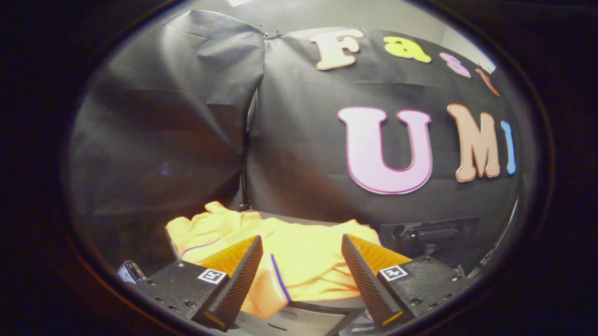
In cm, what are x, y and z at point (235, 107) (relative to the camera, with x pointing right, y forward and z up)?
(-18.9, 41.3, 20.6)

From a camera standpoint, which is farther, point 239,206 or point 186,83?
point 239,206

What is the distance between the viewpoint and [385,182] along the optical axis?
1.307ft

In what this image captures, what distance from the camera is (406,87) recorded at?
389 mm

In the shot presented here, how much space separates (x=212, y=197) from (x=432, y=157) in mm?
670

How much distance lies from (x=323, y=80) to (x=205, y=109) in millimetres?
390

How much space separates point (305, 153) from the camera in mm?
451

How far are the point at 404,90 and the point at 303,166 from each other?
46.3cm

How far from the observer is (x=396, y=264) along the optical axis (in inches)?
2.75

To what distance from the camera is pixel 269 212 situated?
18.68 inches

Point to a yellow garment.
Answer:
(282, 248)

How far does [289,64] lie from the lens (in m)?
0.480

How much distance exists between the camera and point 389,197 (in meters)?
0.393

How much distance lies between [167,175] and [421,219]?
2.364 feet

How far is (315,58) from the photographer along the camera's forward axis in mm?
478

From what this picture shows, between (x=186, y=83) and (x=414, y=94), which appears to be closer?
(x=186, y=83)

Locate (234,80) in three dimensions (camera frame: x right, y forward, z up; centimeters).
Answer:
(-20.7, 39.7, 32.0)
